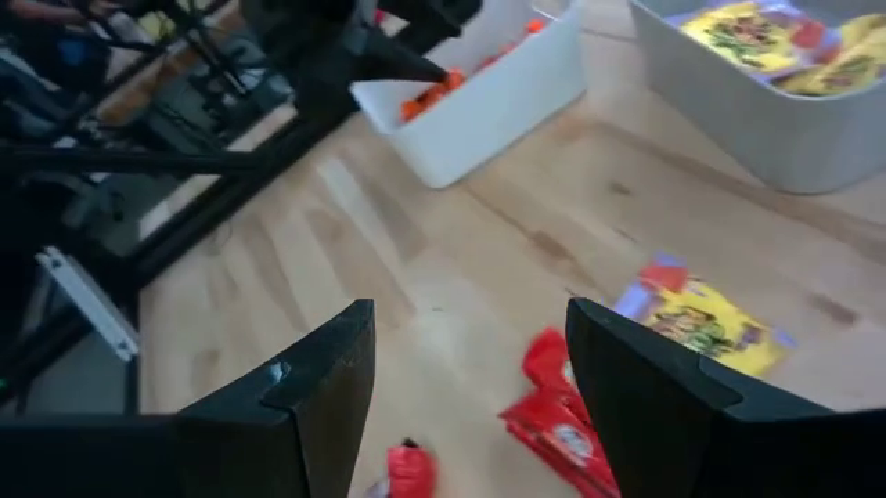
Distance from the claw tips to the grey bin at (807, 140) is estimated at 22.8cm.
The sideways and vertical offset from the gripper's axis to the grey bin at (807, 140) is 17.8cm right and 2.7cm up.
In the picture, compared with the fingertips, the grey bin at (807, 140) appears higher.
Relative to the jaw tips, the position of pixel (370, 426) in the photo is lower.
